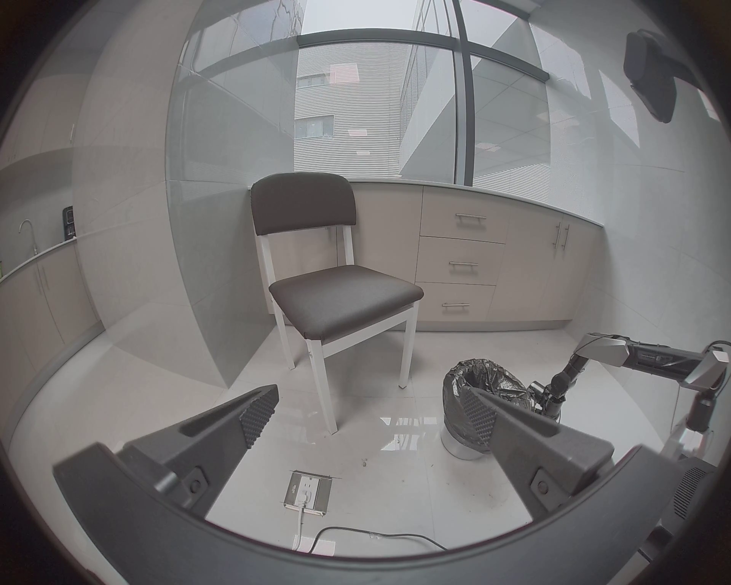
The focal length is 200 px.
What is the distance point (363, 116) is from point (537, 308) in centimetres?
171.3

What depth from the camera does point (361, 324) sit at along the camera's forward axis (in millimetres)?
438

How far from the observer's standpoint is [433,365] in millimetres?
877

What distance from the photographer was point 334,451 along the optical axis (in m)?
0.510

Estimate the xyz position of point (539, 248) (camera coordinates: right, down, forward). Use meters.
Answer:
(0.912, -0.238, 0.812)

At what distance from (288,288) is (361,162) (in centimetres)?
116.7

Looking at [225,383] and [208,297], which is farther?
[225,383]

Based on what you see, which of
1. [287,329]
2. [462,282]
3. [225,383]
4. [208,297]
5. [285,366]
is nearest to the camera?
[208,297]

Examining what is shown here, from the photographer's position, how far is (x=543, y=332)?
1060 mm

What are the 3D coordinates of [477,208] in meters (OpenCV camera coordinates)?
(0.503, -0.382, 0.771)

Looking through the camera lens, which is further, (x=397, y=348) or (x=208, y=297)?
(x=397, y=348)

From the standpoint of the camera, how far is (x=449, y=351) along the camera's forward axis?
0.962m

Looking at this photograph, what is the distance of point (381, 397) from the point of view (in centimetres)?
71.6

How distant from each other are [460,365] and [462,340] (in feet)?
1.793

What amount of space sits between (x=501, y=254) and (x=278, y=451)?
123.1 centimetres

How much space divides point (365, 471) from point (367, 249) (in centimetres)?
84.5

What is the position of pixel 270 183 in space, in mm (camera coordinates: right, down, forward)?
(-296, -344, 526)

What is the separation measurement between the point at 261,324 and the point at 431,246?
950 mm

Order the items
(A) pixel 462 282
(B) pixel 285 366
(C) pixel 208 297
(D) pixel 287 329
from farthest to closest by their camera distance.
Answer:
(D) pixel 287 329
(A) pixel 462 282
(B) pixel 285 366
(C) pixel 208 297

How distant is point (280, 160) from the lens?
100.5cm

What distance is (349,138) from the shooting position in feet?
3.856

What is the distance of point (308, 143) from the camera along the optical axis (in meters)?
1.198

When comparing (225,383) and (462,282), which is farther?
(462,282)
